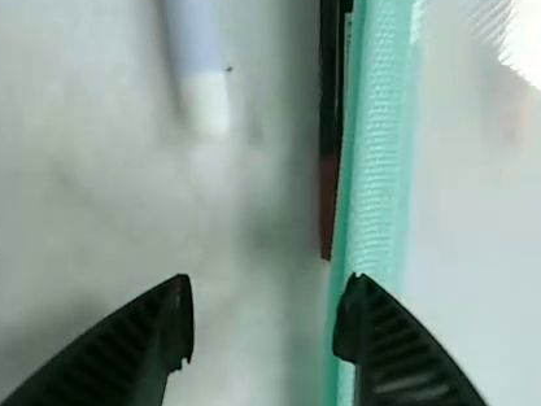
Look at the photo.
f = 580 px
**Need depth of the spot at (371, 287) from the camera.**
Roughly 12.7 centimeters.

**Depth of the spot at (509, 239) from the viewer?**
Roughly 18.7 centimeters.

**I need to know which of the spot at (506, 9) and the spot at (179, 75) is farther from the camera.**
The spot at (506, 9).

